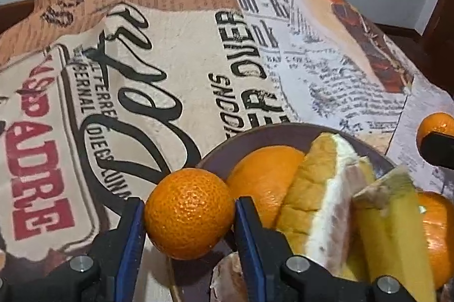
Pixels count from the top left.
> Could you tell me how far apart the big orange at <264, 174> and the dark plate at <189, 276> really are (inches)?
around 2.6 in
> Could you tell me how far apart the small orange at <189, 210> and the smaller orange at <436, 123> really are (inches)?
around 6.2 in
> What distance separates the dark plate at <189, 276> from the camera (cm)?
around 14.7 cm
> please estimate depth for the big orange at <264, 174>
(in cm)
around 15.6 cm
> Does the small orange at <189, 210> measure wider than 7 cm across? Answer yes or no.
no
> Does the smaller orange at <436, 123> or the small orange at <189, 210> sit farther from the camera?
the smaller orange
